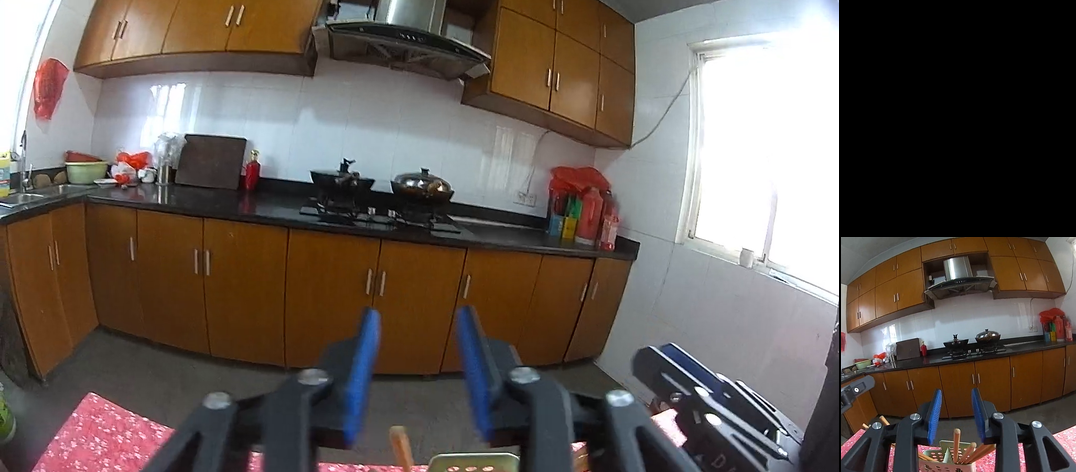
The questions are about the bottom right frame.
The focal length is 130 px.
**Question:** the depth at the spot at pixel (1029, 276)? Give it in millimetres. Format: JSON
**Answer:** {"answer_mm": 1282}

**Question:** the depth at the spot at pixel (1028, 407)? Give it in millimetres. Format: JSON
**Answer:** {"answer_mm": 1392}

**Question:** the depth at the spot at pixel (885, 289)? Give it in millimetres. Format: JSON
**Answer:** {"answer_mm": 1477}

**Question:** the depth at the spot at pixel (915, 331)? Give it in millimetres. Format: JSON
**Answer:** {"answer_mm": 1904}

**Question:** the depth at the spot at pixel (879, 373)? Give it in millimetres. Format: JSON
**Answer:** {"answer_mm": 1443}

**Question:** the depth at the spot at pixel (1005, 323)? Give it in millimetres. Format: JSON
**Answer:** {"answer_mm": 1756}

